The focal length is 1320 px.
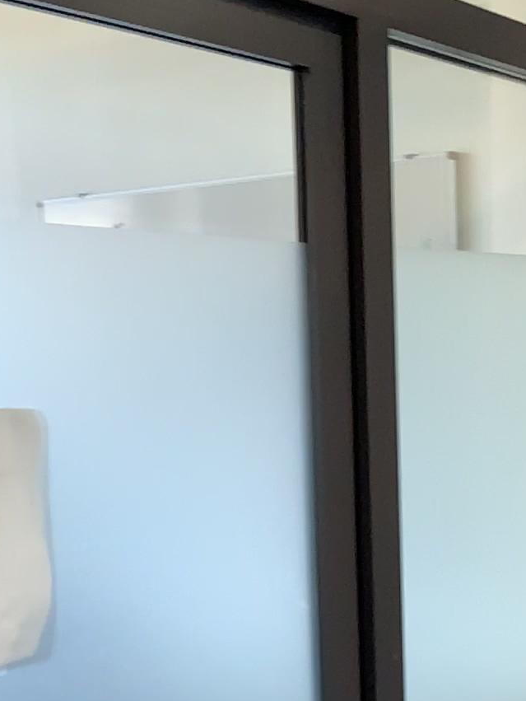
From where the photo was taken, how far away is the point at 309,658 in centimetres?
193

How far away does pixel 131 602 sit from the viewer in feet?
5.40

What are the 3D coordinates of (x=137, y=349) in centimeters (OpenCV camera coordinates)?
(-15, 0, 167)

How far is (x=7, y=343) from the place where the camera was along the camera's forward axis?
152 centimetres

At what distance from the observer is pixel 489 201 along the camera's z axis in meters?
3.18

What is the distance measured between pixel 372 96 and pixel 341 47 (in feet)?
0.28

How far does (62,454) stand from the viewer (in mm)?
1574

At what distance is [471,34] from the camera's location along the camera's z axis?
7.10ft

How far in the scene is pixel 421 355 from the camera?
2.11m

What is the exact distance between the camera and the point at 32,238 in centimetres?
155

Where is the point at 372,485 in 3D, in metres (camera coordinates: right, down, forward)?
(0.16, 0.20, 1.97)

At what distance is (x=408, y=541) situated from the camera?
81.0 inches

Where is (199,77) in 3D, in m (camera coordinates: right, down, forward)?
(-0.17, -0.74, 3.74)
